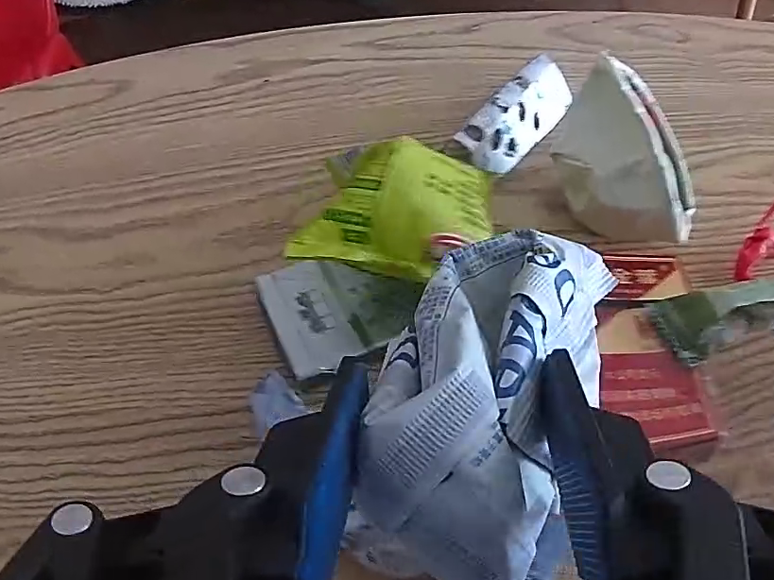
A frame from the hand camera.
From this photo, how wide is the torn paper cup at x=622, y=169?
[A] 57 millimeters
[B] 27 millimeters
Answer: A
what depth is the torn paper cup at x=622, y=169 at
[A] 240 millimeters
[B] 446 millimeters
Answer: A
